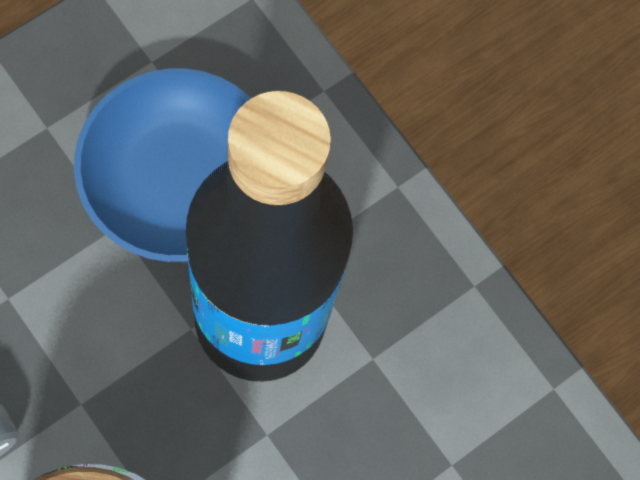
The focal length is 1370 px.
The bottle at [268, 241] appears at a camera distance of 44.9 cm.
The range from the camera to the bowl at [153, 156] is 63.7 cm.
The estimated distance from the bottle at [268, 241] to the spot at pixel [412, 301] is 19.3 cm.
